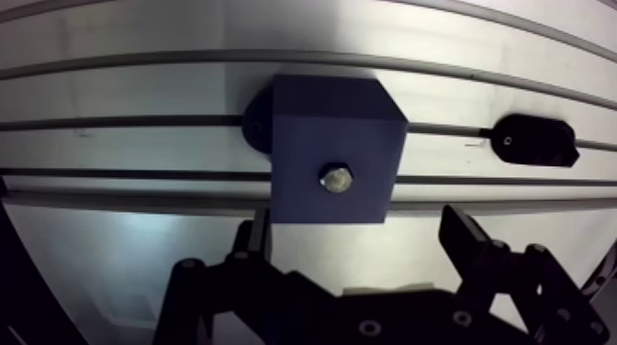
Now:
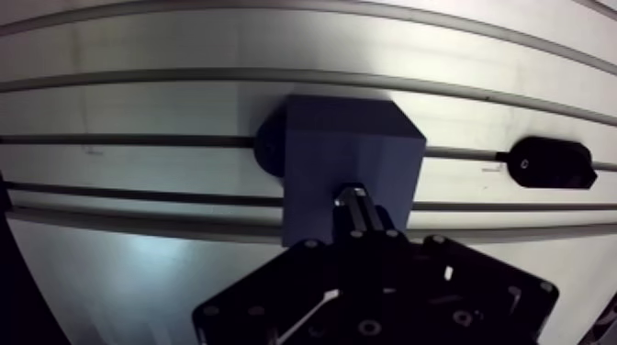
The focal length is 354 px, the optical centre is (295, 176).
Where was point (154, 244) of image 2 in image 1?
[148, 220]
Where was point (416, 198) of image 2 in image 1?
[400, 172]
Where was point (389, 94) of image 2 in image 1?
[375, 72]
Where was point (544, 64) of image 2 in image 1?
[530, 45]
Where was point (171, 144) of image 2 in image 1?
[161, 124]
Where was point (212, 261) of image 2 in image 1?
[204, 234]
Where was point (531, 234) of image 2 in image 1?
[514, 207]
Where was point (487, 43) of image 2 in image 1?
[473, 24]
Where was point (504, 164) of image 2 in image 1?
[488, 140]
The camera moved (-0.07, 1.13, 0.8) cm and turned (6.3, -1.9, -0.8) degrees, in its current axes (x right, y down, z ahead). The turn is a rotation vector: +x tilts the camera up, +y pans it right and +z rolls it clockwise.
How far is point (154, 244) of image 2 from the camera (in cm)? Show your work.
Match in image 1: (148, 220)
Lens distortion: too large to triangulate
Estimated depth ≈ 28.2 cm
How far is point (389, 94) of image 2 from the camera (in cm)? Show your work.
Match in image 1: (375, 72)
Lens distortion: small
Corrected for the turn = (375, 72) rotated by (-6.3, 1.9, 0.8) degrees = (386, 114)
Parallax in y = 114 - 94 = 20 px
Pixels from centre = 114 - 176 = -62 px
Depth = (focal length * move down - pixels from centre * move ahead) / parallax = (354 * 1.13 - (-62) * 0.8) / 20 = (400.02 - (-49.6)) / 20 = 449.62 / 20 = 22.5 cm
